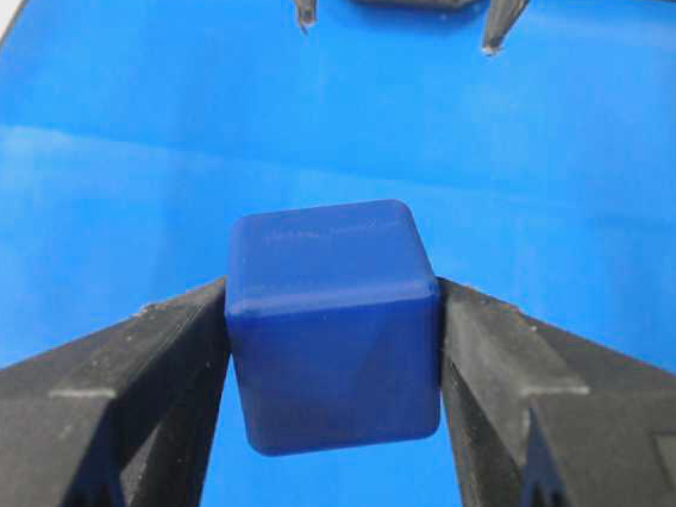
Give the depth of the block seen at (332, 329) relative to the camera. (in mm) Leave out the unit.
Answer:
132
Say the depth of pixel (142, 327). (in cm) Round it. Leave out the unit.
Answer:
12
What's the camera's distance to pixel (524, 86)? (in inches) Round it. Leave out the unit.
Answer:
24
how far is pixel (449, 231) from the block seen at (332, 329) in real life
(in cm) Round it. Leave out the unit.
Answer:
39
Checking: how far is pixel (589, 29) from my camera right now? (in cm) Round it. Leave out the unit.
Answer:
64
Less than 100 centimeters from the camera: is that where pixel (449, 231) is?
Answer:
yes
